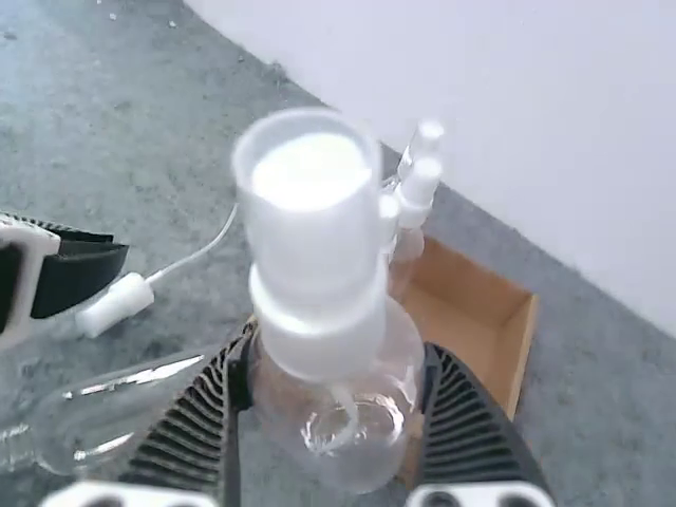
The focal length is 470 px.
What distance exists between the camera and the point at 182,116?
473 mm

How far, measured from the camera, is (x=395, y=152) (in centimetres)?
53.8

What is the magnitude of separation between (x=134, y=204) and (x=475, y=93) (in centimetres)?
32.2

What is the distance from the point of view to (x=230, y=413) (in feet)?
0.328

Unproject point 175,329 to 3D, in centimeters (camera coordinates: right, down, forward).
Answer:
(-11.1, 4.8, 30.9)

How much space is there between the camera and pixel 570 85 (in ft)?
1.329

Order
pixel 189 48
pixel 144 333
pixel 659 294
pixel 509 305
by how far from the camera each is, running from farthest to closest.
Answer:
pixel 189 48 > pixel 659 294 > pixel 509 305 > pixel 144 333

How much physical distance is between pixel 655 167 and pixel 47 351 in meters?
0.463

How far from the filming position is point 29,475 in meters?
0.233

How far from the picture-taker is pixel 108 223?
352mm

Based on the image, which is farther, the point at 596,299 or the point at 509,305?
the point at 596,299

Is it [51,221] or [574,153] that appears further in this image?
[574,153]

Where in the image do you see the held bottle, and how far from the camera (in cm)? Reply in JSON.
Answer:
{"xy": [338, 417], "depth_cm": 10.9}

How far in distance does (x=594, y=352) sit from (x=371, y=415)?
0.359m

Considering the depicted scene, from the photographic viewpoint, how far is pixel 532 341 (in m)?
0.392

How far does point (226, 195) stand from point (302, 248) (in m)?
0.357

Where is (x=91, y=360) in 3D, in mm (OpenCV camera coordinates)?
(-150, 62, 279)

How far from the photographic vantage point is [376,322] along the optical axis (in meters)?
0.094
